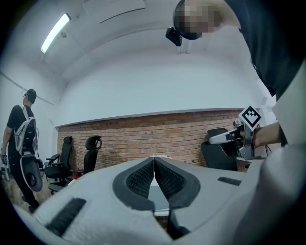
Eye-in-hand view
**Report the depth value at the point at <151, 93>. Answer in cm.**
93.9 cm.

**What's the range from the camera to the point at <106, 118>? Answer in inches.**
38.2 in.

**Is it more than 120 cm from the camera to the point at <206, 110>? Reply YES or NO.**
NO.

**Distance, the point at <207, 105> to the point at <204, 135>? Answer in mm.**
405 mm.

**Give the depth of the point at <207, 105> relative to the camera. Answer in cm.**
81.6 cm.

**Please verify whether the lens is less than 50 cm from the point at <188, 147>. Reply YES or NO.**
NO.

